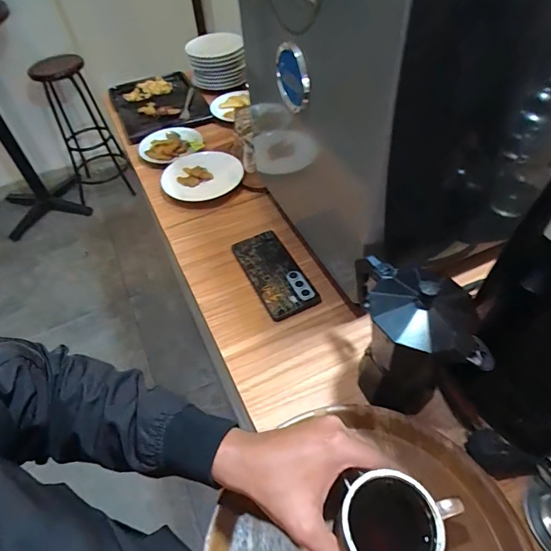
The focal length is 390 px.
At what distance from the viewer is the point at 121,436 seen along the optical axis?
0.361m

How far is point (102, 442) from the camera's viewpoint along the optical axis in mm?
365

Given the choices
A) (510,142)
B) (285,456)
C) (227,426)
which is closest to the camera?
(285,456)

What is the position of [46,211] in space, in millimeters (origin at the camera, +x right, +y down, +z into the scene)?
(-1356, -377, 2329)

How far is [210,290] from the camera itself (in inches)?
23.37

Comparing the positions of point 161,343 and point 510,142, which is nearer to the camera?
point 510,142

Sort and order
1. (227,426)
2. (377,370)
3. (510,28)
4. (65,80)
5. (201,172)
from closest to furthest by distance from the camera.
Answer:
(227,426), (377,370), (510,28), (201,172), (65,80)

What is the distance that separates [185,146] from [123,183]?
1750 millimetres

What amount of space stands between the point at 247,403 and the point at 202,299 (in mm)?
177

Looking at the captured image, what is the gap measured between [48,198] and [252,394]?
2333 mm

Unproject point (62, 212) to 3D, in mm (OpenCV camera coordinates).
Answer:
(-1266, -372, 2340)

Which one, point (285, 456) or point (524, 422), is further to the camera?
point (524, 422)

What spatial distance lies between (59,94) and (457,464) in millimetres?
2182

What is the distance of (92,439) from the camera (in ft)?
1.188

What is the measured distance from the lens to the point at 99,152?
2.258 metres

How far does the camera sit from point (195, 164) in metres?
0.787

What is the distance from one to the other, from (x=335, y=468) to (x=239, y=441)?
0.087 metres

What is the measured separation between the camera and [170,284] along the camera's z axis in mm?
1874

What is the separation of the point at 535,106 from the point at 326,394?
0.649 meters

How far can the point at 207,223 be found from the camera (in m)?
0.698

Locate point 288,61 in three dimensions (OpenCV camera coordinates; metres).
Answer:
(0.014, -0.234, 0.430)

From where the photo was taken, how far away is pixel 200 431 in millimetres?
362
